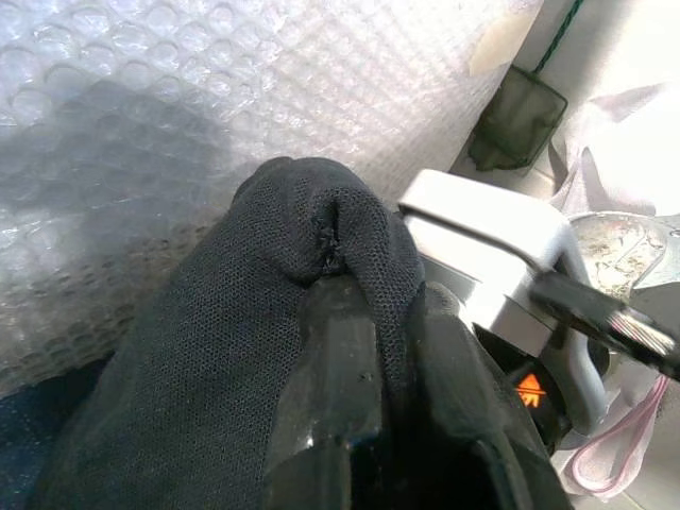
**Who is nearer to the camera, point (633, 335) or point (115, 149)?**
point (633, 335)

**Who is nearer to the camera, point (570, 323) or point (564, 432)?**
point (570, 323)

**Checking: how far is point (223, 370) from my camera right now in meters?**
0.096 m

